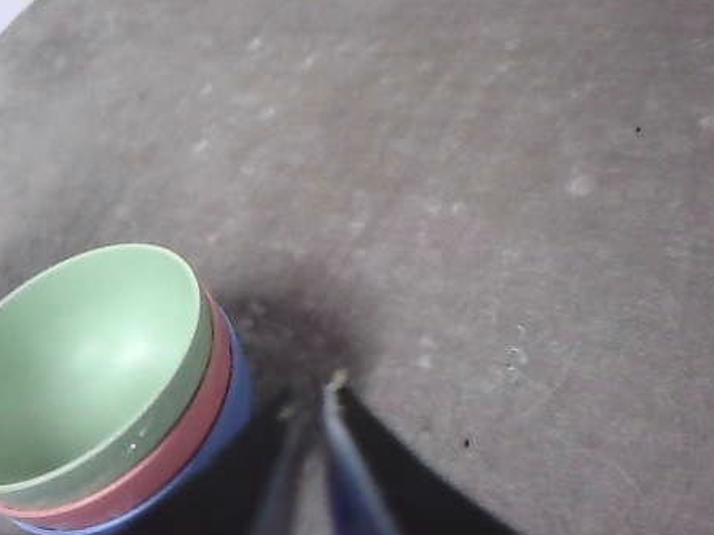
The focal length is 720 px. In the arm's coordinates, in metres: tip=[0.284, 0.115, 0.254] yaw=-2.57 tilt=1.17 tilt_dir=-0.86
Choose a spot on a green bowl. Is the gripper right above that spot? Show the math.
Green bowl: pixel (72, 362)
Going straight down, the gripper lands: below the image
Offset right in the image ≈ -0.207 m
Offset up in the image ≈ 0.184 m
Image right, in the arm's axes = (cos(yaw), sin(yaw)) = (cos(-2.57), sin(-2.57)) = (-0.841, -0.541)
Image up, in the arm's axes = (-sin(yaw), cos(yaw)) = (0.541, -0.841)
Move = offset right × image right + offset up × image up = -0.207 × (-0.841, -0.541) + 0.184 × (0.541, -0.841) = (0.274, -0.043) m
New position = tip + move = (0.284, 0.115) + (0.274, -0.043) = (0.558, 0.072) m
Distance to move = √(0.274² + (-0.043)²) = 0.277 m
Lined up (within 0.02 m)? 0.277 ≥ 0.02, so no
